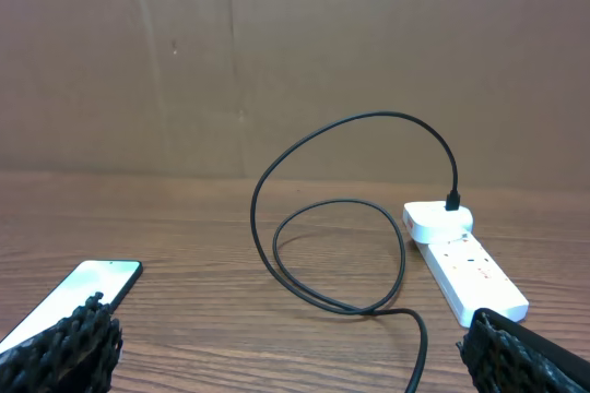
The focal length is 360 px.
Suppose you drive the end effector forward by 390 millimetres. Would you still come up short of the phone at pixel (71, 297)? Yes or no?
no
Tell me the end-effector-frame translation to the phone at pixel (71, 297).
232 millimetres to the left, 173 millimetres down, 209 millimetres forward
